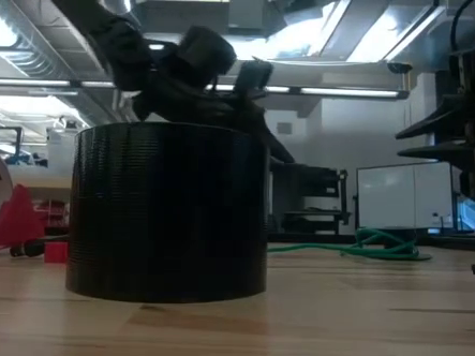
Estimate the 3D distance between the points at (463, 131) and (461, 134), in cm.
0.6
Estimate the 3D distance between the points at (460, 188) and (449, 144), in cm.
6.5
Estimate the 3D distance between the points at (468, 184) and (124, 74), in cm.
46.3
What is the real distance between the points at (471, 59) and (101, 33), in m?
0.417
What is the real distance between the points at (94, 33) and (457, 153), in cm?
45.3
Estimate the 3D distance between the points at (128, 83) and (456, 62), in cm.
40.4
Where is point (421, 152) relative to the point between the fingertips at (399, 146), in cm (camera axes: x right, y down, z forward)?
1.9, 1.0, -1.5
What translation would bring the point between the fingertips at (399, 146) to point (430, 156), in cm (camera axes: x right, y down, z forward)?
2.8, 1.4, -1.7
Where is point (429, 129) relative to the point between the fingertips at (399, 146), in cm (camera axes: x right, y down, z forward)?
2.1, -1.6, -2.6
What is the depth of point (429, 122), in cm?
40.8
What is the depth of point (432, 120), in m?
0.407
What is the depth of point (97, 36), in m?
0.426
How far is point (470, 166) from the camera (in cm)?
40.2
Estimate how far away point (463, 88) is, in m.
0.405
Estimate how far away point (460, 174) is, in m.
0.455
